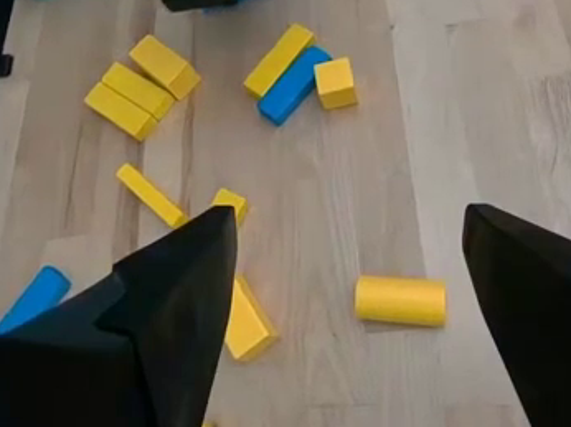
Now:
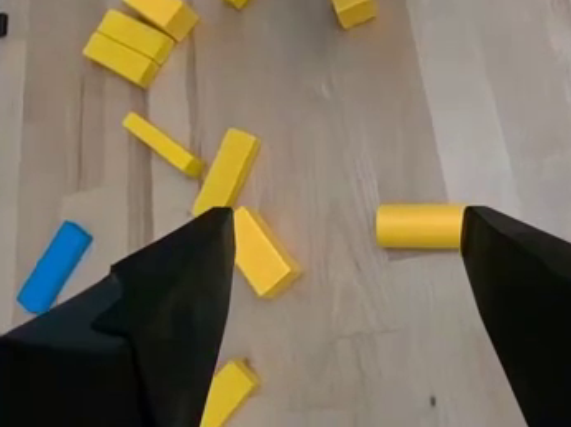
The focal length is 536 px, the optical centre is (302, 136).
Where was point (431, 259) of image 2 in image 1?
[407, 334]
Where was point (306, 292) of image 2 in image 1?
[281, 359]
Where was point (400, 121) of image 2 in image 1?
[385, 196]
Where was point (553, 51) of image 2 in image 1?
[532, 144]
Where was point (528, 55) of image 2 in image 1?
[509, 145]
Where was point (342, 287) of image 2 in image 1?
[317, 357]
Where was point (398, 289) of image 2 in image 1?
[372, 363]
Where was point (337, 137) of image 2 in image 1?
[323, 207]
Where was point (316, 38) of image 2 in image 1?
[310, 110]
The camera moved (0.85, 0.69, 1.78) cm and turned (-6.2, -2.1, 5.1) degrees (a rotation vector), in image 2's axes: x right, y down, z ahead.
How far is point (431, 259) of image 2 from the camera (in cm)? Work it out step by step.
Same point in image 1: (407, 334)
Lens distortion: small
Without the rotation = (407, 334) rotated by (6.2, 2.1, -5.1) degrees = (438, 261)
Shift in x = 438 - 431 = 7 px, too small to triangulate
Depth ~ 36.6 cm
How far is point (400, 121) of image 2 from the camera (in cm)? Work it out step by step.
Same point in image 1: (385, 196)
Lens distortion: small
Without the rotation = (385, 196) rotated by (6.2, 2.1, -5.1) degrees = (407, 130)
Shift in y = 130 - 121 = 9 px, too small to triangulate
Depth ~ 40.1 cm
